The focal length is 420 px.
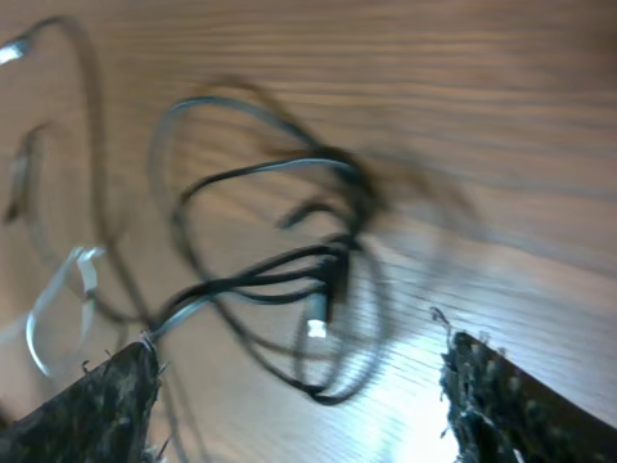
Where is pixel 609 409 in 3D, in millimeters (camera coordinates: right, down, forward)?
(124, 74, 177)

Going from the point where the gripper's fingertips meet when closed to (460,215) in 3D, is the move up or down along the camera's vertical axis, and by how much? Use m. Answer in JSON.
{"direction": "up", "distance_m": 0.042}

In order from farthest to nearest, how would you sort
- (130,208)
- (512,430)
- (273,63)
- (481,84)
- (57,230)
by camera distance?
(57,230) → (130,208) → (273,63) → (481,84) → (512,430)

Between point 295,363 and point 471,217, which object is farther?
point 295,363

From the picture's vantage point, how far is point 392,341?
229mm

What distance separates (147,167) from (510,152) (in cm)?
26.4

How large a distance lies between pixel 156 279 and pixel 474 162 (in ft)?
0.858

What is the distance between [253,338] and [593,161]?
21.7cm

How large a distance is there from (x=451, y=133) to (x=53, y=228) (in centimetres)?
41.8

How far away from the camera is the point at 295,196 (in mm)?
254

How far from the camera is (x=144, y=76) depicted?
1.054 ft

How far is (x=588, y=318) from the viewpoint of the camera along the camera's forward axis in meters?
0.178

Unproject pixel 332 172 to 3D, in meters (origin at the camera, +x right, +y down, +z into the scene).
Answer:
(0.013, -0.033, 0.238)

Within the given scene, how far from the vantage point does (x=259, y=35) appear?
0.255 meters

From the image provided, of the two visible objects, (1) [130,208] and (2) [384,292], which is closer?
(2) [384,292]

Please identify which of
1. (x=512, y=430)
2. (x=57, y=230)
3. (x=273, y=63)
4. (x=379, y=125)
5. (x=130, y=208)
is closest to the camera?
(x=512, y=430)

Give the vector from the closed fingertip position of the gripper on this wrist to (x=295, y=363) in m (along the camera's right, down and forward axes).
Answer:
(-0.004, 0.051, 0.174)

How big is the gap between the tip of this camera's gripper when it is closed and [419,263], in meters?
0.136

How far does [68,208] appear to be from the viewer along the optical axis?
16.24 inches

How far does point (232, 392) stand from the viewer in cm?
30.6

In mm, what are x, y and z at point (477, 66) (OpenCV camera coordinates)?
(76, -74, 190)

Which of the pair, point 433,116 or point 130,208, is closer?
point 433,116

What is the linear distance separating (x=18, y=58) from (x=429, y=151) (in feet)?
1.540

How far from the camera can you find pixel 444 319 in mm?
211

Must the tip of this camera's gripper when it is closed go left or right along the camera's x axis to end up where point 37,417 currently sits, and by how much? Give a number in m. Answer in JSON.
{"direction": "left", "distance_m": 0.039}

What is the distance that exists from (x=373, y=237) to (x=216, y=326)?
0.146 metres

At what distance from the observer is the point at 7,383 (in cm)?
56.9
